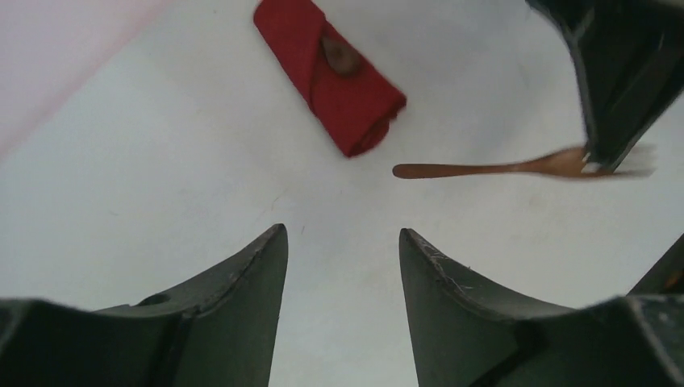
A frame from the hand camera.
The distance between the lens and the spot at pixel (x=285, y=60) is 41.8 centimeters.
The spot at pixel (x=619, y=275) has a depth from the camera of 30.8 centimeters.
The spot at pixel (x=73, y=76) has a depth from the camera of 53.2 centimeters.
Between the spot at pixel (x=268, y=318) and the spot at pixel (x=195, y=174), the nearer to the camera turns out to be the spot at pixel (x=268, y=318).
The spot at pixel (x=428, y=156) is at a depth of 37.8 centimeters.
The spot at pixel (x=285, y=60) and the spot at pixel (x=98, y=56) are 33.8 centimeters apart.
